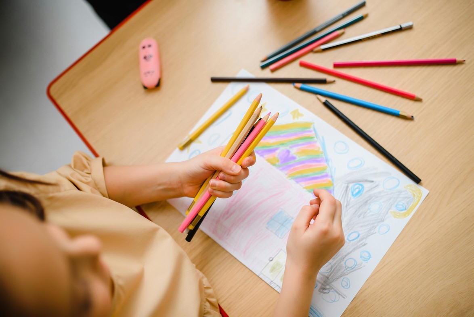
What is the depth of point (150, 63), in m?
0.636
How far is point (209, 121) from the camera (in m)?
0.607
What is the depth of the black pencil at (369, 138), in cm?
54.6
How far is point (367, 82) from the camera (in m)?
0.581
